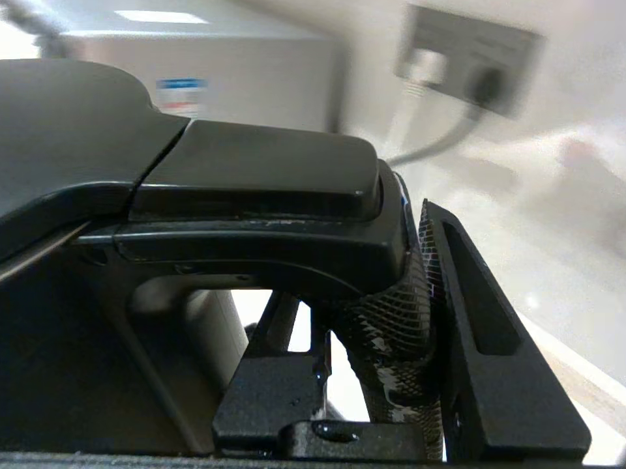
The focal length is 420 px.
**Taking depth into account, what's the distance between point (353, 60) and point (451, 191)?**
0.251 meters

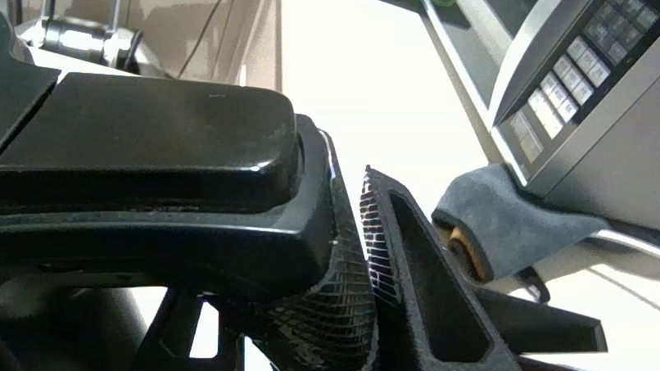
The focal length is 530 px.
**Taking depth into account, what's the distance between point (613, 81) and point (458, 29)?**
0.294 meters

